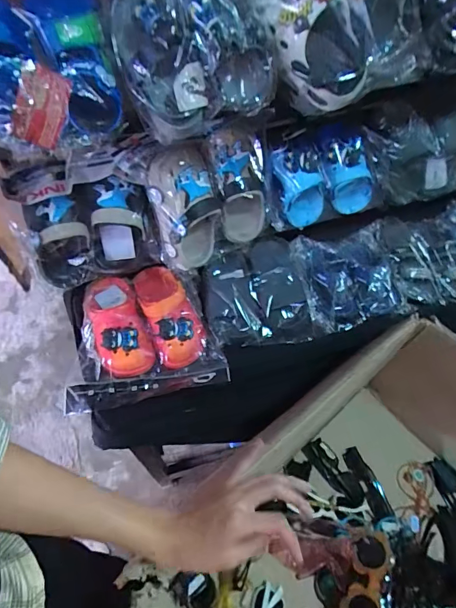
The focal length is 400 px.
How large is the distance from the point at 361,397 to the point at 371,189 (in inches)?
14.85

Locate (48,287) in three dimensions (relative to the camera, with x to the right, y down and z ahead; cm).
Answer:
(-64.9, -6.3, 145.4)

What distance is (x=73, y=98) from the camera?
0.380m

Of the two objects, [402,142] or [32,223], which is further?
[402,142]

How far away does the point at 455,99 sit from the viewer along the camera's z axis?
24.95 inches

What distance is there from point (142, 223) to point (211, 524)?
388mm

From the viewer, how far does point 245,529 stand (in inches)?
15.21

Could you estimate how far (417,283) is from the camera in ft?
2.277

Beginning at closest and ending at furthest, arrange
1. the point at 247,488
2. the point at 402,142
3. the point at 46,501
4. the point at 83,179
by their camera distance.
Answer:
the point at 46,501 → the point at 247,488 → the point at 83,179 → the point at 402,142

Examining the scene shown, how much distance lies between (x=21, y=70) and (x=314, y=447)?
664mm

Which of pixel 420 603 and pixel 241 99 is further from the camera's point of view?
pixel 420 603

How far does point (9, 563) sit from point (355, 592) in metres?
0.451

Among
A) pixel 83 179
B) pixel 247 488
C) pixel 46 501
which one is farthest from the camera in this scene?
pixel 83 179

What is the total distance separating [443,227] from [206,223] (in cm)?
44.2

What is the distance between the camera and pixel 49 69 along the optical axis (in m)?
0.370

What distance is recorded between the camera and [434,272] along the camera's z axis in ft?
2.283

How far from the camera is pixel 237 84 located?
413 mm

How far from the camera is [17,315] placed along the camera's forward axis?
4.915 ft

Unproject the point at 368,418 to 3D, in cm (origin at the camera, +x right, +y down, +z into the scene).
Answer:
(25.7, 20.9, 75.5)

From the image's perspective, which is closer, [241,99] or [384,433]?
[241,99]

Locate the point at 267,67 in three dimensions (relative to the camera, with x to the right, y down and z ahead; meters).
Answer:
(0.042, -0.252, 0.419)

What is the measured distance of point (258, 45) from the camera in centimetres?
39.9

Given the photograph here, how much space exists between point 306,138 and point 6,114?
40.3 cm
